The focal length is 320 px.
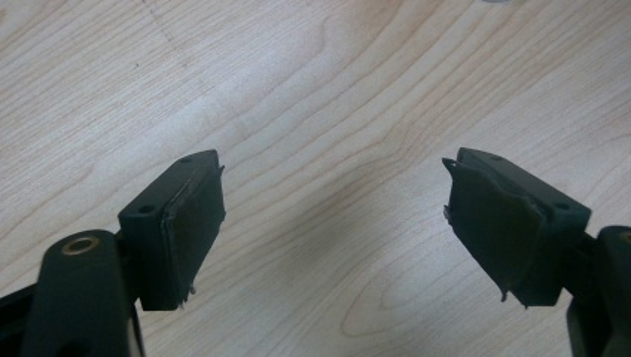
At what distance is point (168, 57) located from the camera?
0.157m

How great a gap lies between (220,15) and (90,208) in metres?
0.113

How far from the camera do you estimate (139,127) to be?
0.154 m

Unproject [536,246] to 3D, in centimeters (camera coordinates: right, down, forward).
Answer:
(4.9, 1.5, 7.1)

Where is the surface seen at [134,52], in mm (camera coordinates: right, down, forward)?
(-88, -62, 157)

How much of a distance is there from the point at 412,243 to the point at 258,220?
72 millimetres

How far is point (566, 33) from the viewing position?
0.159 metres

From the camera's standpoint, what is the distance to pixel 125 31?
158 millimetres

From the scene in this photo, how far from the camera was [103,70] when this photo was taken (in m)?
0.157

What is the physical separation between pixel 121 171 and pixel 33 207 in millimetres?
44

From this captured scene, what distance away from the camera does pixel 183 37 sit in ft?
0.519

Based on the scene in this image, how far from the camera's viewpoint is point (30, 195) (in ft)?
0.494

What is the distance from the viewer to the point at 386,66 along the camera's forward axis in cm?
15.7

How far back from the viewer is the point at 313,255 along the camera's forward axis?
0.148 meters

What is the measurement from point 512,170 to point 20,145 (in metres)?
0.206

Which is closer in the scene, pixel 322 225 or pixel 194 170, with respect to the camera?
pixel 194 170

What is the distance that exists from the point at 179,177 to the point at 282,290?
82mm

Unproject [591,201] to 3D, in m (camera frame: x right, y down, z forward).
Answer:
(0.131, 0.011, 0.151)

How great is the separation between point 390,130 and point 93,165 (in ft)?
0.468

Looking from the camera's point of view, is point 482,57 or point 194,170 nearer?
point 194,170
